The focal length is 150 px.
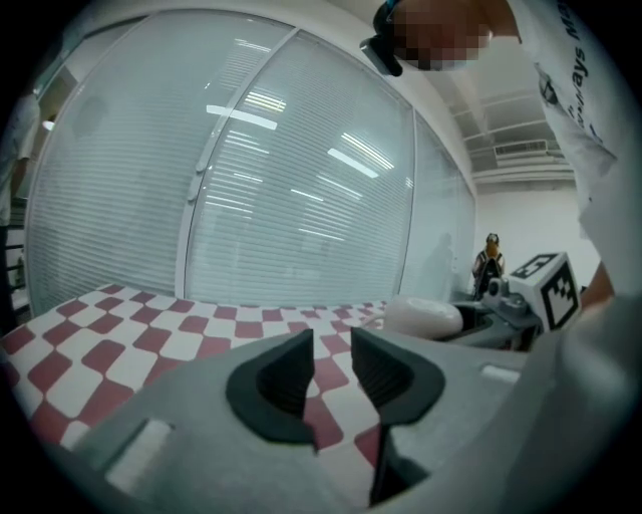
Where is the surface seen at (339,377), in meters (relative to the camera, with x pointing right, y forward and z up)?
(0.032, 0.273, -0.264)

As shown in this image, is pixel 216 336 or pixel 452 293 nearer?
pixel 216 336

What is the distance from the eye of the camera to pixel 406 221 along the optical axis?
0.962 meters

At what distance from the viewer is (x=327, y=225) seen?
667mm

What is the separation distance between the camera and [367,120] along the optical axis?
0.745 m

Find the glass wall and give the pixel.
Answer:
(300, 200)

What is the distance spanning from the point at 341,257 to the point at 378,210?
366mm

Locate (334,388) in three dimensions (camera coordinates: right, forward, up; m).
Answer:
(0.019, 0.242, -0.262)

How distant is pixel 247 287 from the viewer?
0.523 meters

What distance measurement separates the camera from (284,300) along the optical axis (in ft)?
1.950

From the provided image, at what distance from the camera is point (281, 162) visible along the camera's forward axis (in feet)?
1.780

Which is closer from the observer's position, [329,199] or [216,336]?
[216,336]

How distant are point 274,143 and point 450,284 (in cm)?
224.8

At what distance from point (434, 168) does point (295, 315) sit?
1.768m

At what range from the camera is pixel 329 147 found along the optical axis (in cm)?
63.9

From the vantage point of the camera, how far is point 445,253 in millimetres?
1392

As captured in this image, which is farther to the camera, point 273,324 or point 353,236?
point 353,236

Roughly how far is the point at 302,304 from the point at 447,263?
1.710 metres
